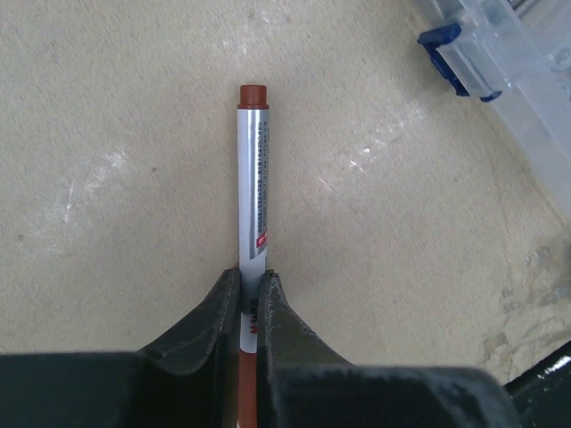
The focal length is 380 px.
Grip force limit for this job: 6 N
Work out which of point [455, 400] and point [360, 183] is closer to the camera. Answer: Point [455, 400].
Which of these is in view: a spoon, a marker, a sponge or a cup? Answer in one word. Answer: Marker
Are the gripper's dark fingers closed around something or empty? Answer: Closed around something
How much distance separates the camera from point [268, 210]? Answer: 14.5 centimetres.
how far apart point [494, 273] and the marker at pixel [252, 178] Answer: 11.8 centimetres.
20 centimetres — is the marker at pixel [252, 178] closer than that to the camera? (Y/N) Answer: Y.
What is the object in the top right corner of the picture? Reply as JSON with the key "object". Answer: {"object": "clear plastic container with a blue-edged clip"}
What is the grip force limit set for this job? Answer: 6 N
